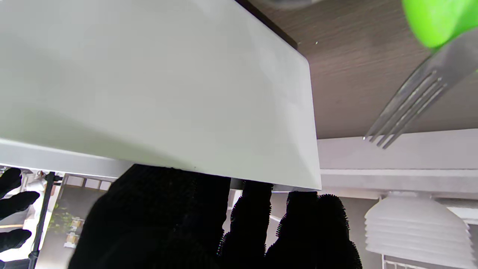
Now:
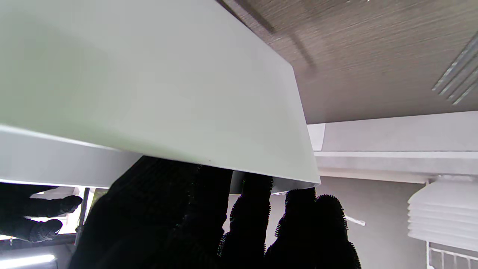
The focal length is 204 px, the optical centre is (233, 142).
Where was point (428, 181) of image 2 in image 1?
[381, 197]
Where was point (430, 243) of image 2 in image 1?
[385, 255]
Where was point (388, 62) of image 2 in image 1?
[342, 92]
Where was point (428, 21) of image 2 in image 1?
[372, 61]
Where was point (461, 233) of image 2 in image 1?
[410, 246]
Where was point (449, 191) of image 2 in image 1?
[399, 206]
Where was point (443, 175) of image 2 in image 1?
[393, 191]
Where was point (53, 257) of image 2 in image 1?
out of view
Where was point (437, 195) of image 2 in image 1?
[388, 210]
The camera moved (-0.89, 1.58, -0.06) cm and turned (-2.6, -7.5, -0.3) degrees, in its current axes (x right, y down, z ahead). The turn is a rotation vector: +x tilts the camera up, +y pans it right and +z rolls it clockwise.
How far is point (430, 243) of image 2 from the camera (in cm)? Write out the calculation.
Match in image 1: (385, 255)
Lens distortion: small
Without the rotation = (385, 255) rotated by (2.6, 7.5, 0.3) degrees = (426, 256)
Disparity in y = 256 − 243 = 13 px
Pixels from centre = 256 − 142 = 114 px
Depth = (focal length × move down − pixels from centre × move ahead) ÷ disparity = (204 × 1.58 − 114 × (-0.06)) ÷ 13 = (322.32 − (-6.84)) ÷ 13 = 329.16 ÷ 13 = 25.3 cm
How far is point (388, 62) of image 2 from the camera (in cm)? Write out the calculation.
Match in image 1: (342, 92)
Lens distortion: small
Without the rotation = (342, 92) rotated by (2.6, 7.5, 0.3) degrees = (381, 78)
Disparity in y = 78 − 62 = 16 px
Pixels from centre = 78 − 142 = -64 px
Depth = (focal length × move down − pixels from centre × move ahead) ÷ disparity = (204 × 1.58 − (-64) × (-0.06)) ÷ 16 = (322.32 − 3.84) ÷ 16 = 318.48 ÷ 16 = 19.9 cm
